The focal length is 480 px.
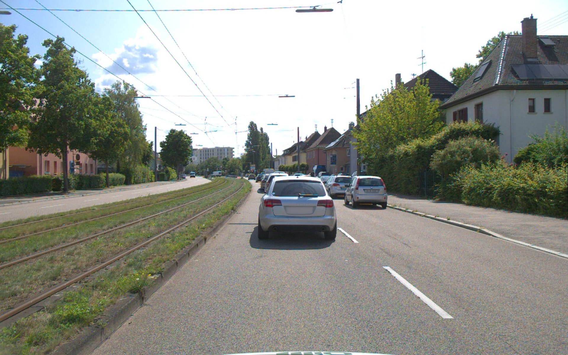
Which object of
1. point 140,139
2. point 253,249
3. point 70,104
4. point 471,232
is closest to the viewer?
point 253,249

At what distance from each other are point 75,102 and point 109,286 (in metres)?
39.2

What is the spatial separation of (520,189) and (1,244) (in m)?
17.3

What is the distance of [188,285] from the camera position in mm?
6643

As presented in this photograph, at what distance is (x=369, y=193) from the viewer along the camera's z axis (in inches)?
879

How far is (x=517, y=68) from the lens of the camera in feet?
108

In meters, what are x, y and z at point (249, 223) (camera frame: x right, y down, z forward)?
(-1.24, 1.46, 15.05)

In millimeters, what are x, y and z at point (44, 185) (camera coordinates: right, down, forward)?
(-21941, 953, 42924)

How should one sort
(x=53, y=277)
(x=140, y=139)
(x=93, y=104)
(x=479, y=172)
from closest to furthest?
(x=53, y=277), (x=479, y=172), (x=93, y=104), (x=140, y=139)

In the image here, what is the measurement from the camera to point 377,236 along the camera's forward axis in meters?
12.1

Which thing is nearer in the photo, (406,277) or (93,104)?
(406,277)

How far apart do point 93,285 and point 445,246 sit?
7.42 metres

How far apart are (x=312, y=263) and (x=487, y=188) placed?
51.2 ft

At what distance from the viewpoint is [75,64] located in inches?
1724

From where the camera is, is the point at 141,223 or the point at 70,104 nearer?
the point at 141,223

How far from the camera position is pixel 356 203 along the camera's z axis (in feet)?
74.0

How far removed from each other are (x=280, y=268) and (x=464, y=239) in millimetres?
5894

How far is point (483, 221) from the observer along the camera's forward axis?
15.1 metres

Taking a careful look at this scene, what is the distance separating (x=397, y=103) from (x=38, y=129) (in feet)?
106

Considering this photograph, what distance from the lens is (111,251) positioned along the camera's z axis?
8.62 metres

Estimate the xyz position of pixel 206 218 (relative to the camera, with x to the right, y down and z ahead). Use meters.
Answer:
(-2.54, 1.30, 14.85)

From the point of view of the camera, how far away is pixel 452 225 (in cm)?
1476

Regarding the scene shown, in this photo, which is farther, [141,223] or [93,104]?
[93,104]
